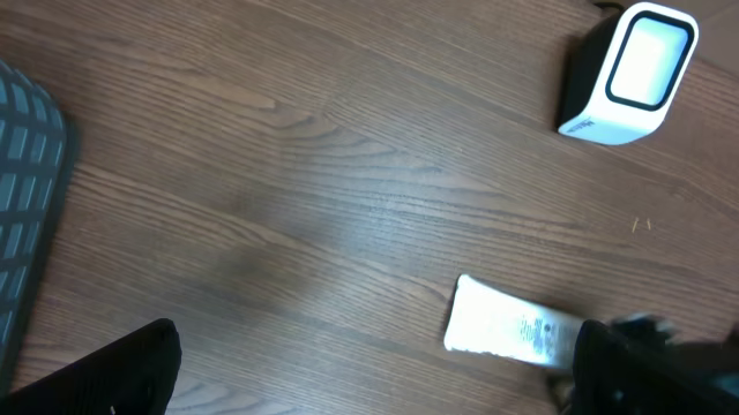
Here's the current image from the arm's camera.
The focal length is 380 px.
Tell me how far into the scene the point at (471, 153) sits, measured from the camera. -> 41.2 centimetres
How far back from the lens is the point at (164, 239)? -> 35.7 centimetres
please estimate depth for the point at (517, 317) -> 41.3 centimetres
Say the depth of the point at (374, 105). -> 39.5 centimetres
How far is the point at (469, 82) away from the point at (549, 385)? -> 35.3 centimetres
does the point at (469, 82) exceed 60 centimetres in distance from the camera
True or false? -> False
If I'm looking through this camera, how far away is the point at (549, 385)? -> 42.3 centimetres
